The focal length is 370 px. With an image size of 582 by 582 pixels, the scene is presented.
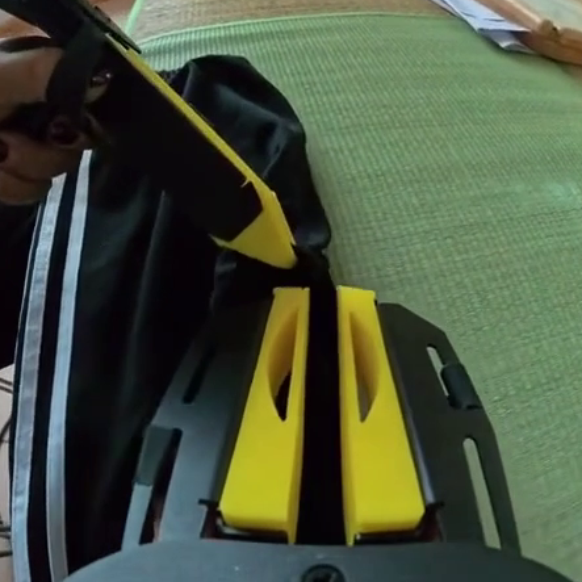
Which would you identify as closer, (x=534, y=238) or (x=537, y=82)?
(x=534, y=238)

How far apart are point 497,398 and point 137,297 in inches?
9.81

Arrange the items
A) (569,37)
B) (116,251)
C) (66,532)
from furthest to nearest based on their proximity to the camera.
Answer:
1. (569,37)
2. (116,251)
3. (66,532)

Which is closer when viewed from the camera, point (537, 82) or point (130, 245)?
point (130, 245)

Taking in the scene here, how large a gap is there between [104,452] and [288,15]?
1.881 feet

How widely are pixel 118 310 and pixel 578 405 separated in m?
0.325

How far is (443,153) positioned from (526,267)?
0.439ft

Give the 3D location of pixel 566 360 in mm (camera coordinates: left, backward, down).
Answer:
(-198, -215, 49)

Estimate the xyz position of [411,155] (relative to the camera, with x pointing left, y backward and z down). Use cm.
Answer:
(-10.9, -31.2, -12.5)

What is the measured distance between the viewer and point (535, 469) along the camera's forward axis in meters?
0.184

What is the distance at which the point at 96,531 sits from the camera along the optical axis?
17.2 cm

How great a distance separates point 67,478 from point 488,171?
407 millimetres

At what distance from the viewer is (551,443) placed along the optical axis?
0.190m

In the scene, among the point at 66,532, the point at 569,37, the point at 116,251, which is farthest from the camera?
the point at 569,37

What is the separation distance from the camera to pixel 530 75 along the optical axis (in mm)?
383

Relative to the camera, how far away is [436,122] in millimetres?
334

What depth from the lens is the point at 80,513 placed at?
176 mm

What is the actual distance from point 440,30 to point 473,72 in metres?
0.122

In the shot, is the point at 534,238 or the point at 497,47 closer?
the point at 534,238

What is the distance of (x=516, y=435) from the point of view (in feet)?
0.642

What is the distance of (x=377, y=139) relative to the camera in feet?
1.061

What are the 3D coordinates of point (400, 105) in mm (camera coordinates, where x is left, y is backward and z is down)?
(-111, -348, -195)

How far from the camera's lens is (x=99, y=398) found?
0.209m
